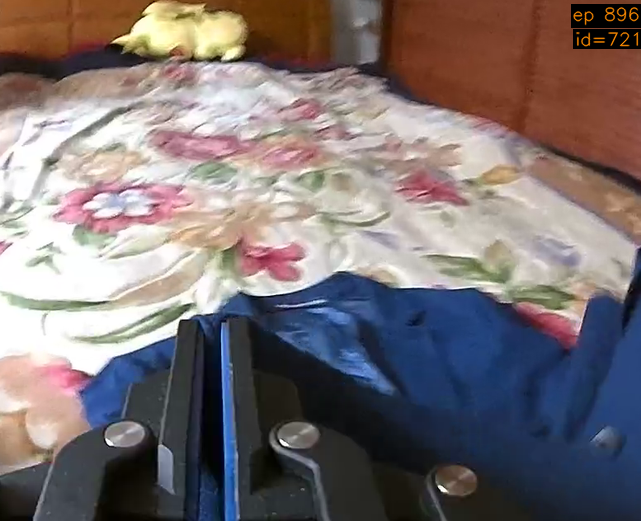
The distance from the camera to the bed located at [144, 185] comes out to seventy-two centimetres.
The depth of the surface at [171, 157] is eighty-five centimetres.
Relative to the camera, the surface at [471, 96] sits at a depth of one hundred thirty-seven centimetres.
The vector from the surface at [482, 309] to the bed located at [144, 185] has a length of fifty-one centimetres.
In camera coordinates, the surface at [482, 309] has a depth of forty-eight centimetres.
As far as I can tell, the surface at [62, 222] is fifty-nine centimetres from the camera.
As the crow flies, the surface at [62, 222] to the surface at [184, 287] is twenty-two centimetres.
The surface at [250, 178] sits eighty-one centimetres from the camera.
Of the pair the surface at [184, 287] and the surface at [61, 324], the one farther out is the surface at [184, 287].
